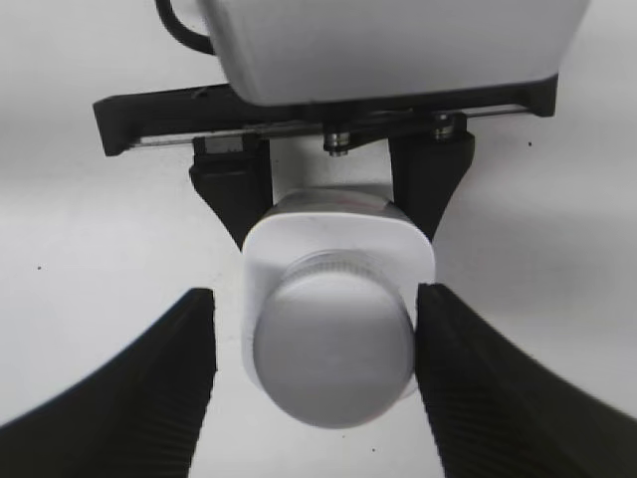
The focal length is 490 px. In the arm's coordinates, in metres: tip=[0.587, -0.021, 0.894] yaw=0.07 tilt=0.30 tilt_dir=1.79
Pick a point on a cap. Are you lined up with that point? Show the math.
Cap: at (332, 340)
Spot straight below the gripper: (316, 323)
Gap right in the image ≈ 0.004 m
Gap up in the image ≈ 0.000 m
Image right, in the arm's axes = (cos(yaw), sin(yaw)) = (cos(0.07), sin(0.07)) = (0.998, 0.070)
Image up, in the arm's axes = (-sin(yaw), cos(yaw)) = (-0.070, 0.998)
Move = gap right * image right + gap up * image up = 0.004 * (0.998, 0.070) + 0.000 * (-0.070, 0.998) = (0.004, 0.000) m
New position = tip + move = (0.587, -0.021) + (0.004, 0.000) = (0.591, -0.021) m
Length of the move = sqrt(0.004^2 + 0.000^2) = 0.004 m
Lined up (within 0.02 m)? 0.004 < 0.02, so yes
